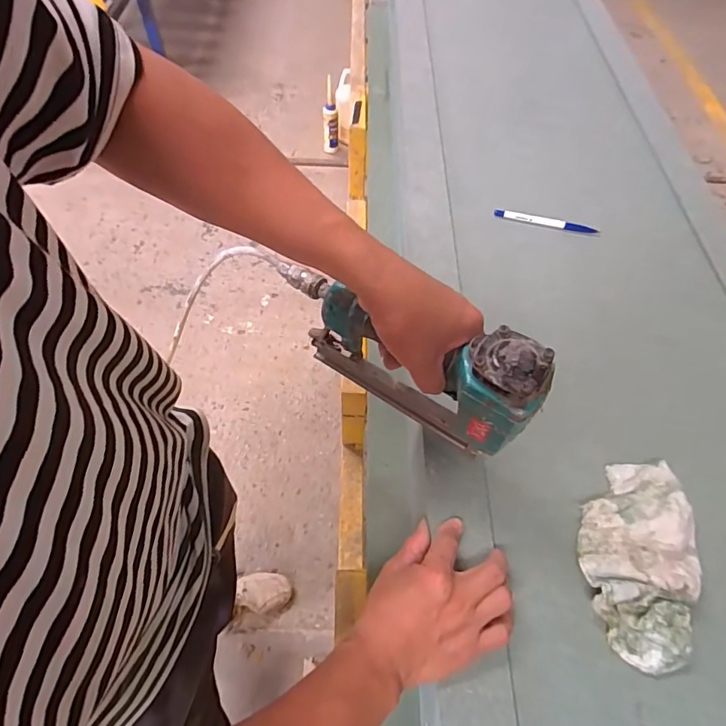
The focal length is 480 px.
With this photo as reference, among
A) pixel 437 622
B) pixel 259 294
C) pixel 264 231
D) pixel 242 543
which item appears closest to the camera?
pixel 264 231

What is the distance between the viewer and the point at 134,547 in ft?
0.933

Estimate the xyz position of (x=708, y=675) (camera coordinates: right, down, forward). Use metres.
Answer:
(0.295, 0.267, 0.408)

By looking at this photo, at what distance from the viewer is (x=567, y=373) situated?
56.9 cm

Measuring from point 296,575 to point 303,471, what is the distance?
10.09 inches

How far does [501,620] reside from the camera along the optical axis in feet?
1.274

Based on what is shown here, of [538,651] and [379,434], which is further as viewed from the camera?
[379,434]

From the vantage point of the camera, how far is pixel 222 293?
5.180 feet

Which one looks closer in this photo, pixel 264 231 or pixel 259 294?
pixel 264 231

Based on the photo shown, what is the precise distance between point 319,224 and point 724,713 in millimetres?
512

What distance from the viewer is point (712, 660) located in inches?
16.27

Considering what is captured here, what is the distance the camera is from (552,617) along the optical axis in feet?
1.377

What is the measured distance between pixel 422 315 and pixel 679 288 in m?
0.507

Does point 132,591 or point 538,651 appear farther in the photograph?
point 538,651

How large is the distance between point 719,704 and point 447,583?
0.850 feet

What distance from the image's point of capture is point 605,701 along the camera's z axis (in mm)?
387

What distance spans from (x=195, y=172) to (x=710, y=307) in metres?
0.665

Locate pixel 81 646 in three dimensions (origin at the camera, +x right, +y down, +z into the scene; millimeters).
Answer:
(-141, 143, 240)

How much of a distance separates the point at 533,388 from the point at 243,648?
1025 millimetres

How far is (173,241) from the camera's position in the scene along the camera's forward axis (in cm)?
168.4

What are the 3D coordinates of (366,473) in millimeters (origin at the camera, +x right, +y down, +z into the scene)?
(5, 160, 687)

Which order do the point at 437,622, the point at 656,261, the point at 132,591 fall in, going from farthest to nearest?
1. the point at 656,261
2. the point at 437,622
3. the point at 132,591

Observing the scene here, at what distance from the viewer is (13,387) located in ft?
0.588
